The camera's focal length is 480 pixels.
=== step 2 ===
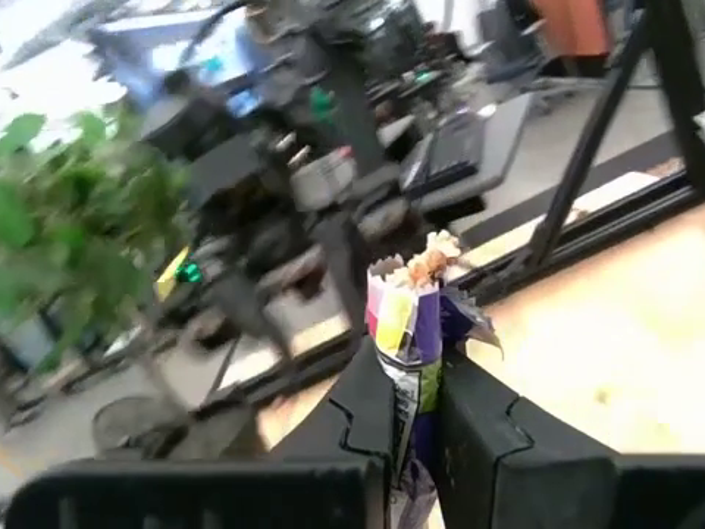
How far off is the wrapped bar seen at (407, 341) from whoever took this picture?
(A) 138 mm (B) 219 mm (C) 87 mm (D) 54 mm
C
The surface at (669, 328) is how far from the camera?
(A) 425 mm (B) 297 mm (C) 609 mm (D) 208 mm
A
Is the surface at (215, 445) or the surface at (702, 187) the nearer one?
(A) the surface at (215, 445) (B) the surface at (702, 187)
A
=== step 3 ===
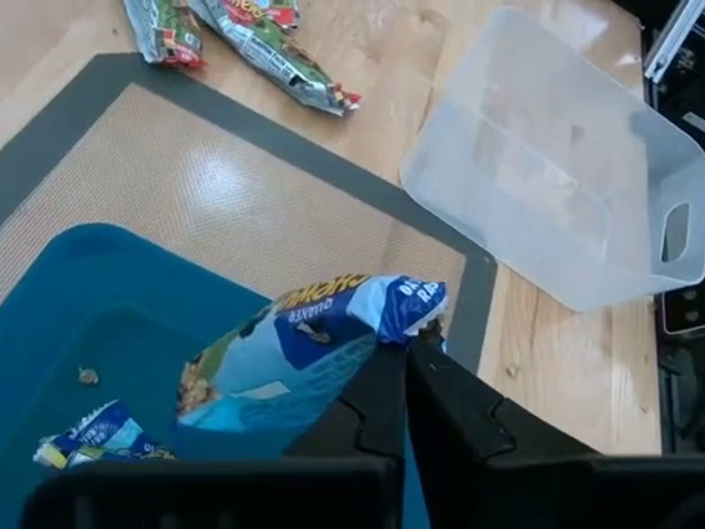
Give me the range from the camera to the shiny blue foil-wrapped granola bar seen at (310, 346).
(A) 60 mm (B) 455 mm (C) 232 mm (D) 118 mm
D
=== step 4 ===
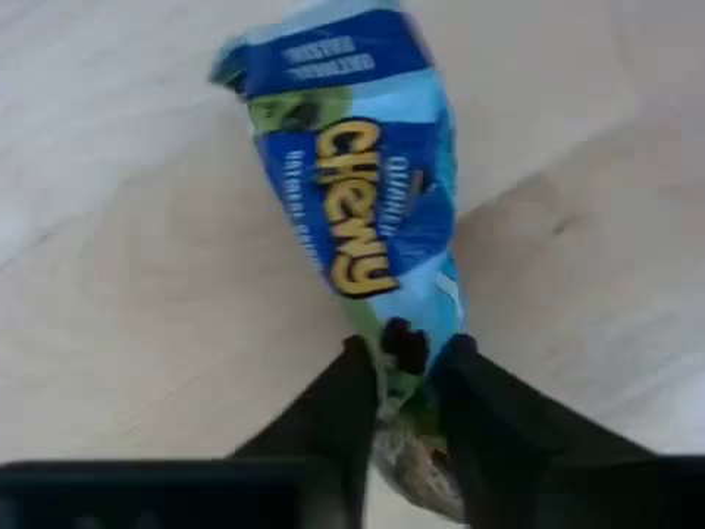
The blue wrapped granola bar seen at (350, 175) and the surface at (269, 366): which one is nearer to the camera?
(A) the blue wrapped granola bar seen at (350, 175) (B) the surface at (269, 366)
A
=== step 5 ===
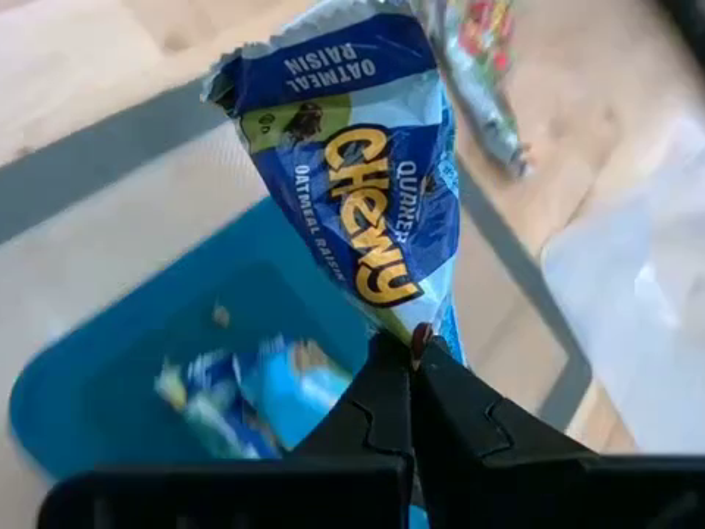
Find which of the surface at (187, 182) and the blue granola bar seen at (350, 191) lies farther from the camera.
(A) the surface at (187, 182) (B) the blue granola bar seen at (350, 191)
A
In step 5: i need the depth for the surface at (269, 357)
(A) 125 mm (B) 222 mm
B
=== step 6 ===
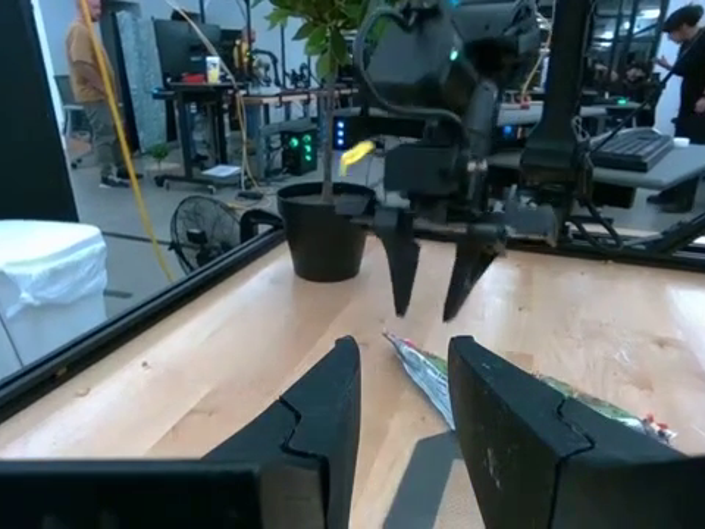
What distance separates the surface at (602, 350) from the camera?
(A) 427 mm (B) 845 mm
A
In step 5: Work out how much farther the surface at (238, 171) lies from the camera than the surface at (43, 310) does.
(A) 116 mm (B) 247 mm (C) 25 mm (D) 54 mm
D
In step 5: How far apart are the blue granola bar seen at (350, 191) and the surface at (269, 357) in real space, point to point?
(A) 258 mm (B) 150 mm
B
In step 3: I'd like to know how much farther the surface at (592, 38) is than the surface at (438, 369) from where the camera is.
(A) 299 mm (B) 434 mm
B
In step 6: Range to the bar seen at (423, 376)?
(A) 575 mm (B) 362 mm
B
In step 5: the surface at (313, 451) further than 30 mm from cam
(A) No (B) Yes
B
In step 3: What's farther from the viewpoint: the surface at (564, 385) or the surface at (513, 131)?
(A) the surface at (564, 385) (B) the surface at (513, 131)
B
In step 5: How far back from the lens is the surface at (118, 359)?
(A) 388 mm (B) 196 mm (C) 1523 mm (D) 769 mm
B
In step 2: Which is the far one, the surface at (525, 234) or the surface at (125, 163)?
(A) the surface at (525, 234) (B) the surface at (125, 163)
A
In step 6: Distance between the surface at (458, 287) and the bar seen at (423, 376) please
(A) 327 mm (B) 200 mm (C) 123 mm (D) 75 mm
D
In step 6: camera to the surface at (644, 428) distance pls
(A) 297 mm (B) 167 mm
A
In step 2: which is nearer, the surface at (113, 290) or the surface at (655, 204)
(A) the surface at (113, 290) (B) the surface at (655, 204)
A
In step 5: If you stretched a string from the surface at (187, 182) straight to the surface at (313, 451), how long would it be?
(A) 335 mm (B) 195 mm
B
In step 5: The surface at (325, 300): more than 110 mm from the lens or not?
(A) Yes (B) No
A
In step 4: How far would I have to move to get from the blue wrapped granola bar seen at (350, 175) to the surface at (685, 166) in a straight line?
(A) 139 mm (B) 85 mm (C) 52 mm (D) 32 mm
B
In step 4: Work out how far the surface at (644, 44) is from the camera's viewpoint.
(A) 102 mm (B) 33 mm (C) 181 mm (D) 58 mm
A
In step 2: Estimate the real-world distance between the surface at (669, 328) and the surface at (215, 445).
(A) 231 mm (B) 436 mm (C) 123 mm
B
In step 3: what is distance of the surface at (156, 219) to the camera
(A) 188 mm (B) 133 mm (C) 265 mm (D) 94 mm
C
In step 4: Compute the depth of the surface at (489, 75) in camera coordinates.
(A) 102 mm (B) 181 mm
A
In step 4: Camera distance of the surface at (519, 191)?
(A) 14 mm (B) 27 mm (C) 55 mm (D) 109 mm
D
